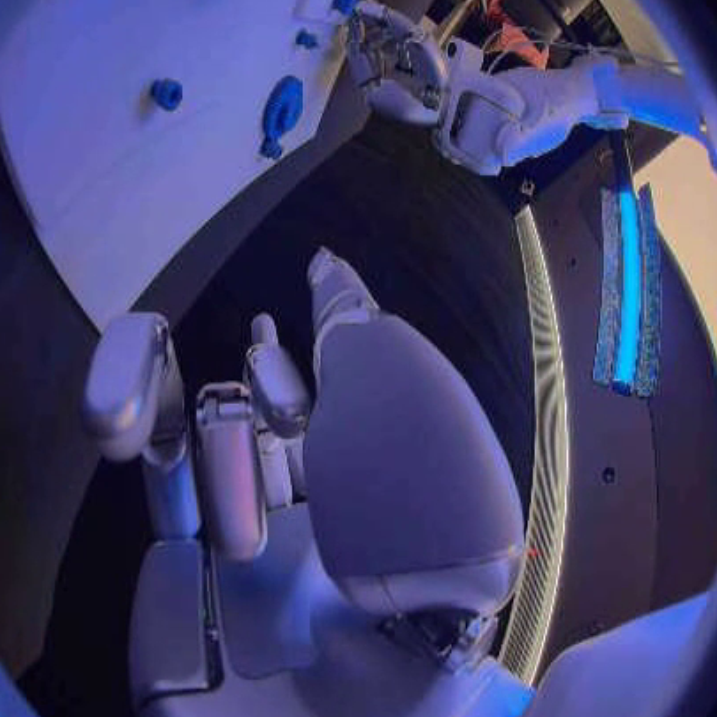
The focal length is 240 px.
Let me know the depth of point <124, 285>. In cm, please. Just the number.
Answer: 12.4
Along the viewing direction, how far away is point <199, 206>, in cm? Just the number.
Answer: 17.3
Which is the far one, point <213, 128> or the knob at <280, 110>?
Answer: knob at <280, 110>
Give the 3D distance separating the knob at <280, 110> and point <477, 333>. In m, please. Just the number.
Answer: 1.312
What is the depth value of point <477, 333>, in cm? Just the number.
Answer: 126.3
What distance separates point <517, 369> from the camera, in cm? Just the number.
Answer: 146.8
